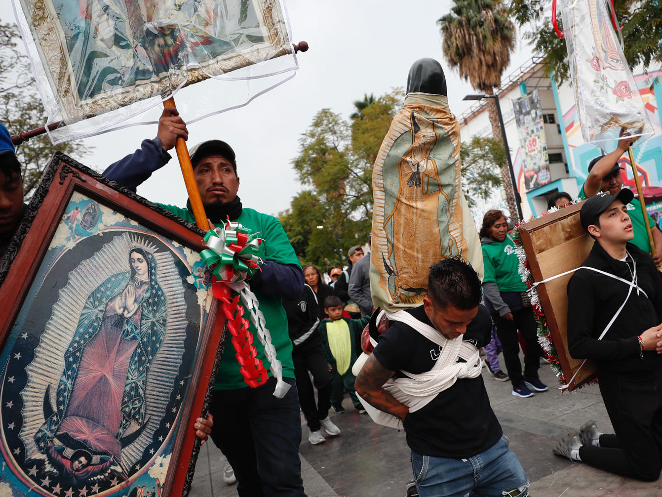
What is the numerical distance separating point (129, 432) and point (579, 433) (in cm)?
300

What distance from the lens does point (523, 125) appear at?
30692 millimetres

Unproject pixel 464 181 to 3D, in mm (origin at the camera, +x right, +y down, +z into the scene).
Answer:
(5978, -2986, 22895)

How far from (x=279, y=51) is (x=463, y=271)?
1.28 metres

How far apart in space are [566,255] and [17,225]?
292 cm

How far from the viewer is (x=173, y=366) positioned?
196 cm

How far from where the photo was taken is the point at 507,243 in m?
5.93

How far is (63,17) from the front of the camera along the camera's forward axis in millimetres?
2262

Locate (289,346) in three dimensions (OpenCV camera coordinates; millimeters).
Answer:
(-203, 484, 2563)

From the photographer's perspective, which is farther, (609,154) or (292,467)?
(609,154)

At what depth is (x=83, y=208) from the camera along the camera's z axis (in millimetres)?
1892

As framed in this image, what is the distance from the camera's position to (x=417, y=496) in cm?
293

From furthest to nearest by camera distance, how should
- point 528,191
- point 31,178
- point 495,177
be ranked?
point 528,191, point 495,177, point 31,178

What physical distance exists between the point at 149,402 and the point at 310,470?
3023 millimetres

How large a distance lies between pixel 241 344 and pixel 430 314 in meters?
0.94

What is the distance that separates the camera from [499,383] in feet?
21.2

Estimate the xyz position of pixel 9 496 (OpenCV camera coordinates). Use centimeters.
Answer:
(-93, 72, 154)

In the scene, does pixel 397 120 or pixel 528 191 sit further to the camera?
pixel 528 191

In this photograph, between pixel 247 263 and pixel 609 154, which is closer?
pixel 247 263

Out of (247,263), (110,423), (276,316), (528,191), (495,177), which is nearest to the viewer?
(110,423)

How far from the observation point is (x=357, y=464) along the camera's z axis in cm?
438

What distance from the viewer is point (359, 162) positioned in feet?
68.4

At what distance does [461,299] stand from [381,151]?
0.84m
